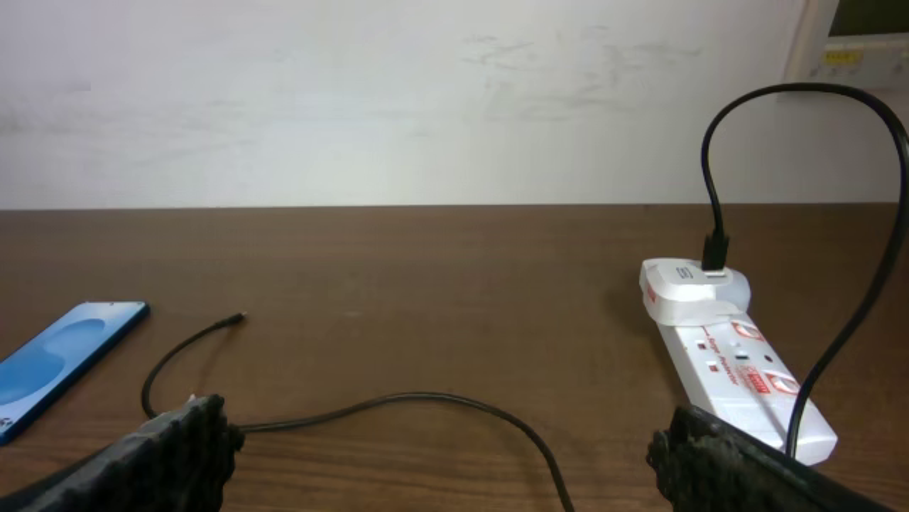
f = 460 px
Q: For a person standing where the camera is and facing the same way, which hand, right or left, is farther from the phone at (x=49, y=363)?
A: Right
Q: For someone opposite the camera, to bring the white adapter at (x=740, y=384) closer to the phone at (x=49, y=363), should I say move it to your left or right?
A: Right
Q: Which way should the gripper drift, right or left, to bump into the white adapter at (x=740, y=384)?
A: Right
